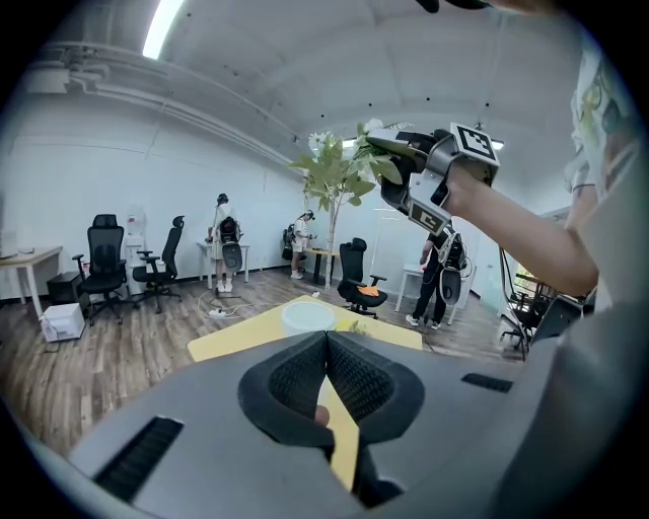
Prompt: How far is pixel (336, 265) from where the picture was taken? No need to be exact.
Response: About 431 centimeters.

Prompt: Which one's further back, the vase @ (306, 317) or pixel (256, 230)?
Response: Pixel (256, 230) lies farther out.

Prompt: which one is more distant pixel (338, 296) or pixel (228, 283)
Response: Looks like pixel (338, 296).

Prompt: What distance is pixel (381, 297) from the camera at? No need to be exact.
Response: Close to 195 centimeters.

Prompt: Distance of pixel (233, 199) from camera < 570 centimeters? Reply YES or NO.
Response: YES

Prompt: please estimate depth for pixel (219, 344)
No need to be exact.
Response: That's 39 centimeters.

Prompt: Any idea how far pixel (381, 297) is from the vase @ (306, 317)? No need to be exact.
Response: 193 centimeters

